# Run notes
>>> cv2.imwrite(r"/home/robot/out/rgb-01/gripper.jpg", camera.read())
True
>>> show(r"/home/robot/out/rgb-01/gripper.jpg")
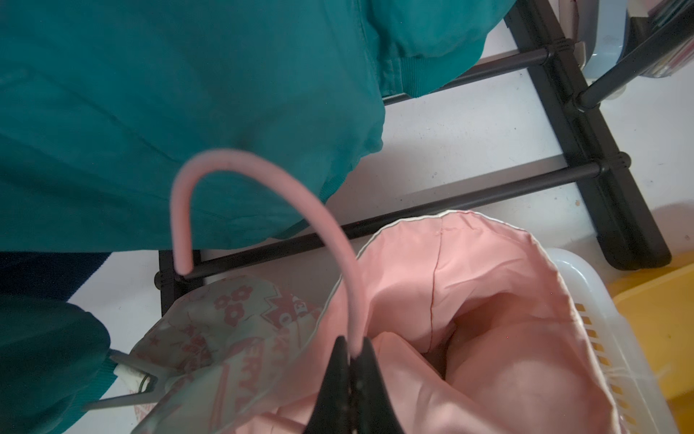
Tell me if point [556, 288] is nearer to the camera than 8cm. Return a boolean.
False
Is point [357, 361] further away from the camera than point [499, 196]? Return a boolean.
False
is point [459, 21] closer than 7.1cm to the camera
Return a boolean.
False
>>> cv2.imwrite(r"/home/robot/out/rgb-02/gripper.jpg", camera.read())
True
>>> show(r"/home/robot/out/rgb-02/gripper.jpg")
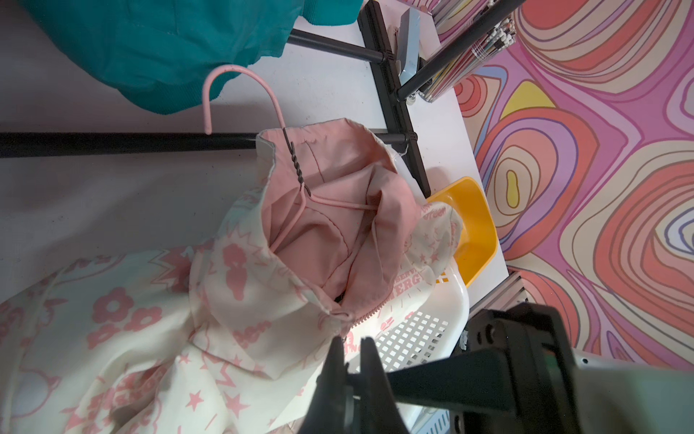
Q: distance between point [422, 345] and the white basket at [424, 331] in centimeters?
2.0cm
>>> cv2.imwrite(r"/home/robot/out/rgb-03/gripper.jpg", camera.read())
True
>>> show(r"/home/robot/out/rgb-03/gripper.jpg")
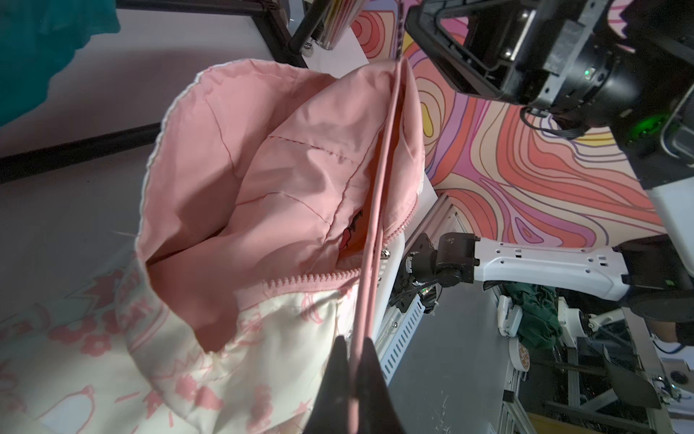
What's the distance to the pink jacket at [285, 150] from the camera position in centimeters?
18.8cm
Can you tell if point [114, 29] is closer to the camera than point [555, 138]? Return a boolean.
True
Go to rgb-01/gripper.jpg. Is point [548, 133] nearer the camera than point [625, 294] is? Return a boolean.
False
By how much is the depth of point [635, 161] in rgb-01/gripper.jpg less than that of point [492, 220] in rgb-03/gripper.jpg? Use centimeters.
39.6cm
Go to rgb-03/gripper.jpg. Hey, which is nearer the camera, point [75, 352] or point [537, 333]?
Point [75, 352]
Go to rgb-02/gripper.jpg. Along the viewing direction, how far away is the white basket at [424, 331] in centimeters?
34.7cm
